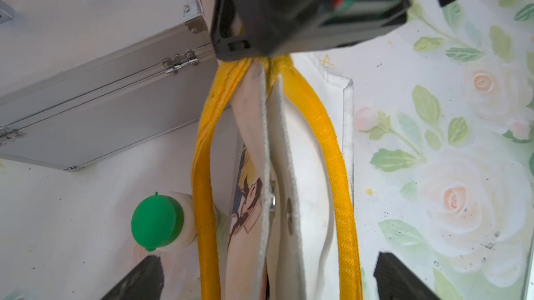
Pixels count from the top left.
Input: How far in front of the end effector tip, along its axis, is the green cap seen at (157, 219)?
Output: I'd say 3.6 inches.
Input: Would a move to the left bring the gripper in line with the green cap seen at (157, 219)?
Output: yes
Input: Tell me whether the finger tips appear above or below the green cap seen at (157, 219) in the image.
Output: The finger tips appear below the green cap seen at (157, 219) in the image.
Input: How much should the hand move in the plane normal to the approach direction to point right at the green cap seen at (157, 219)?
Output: It's 3.7 inches to the left and 2.7 inches down.
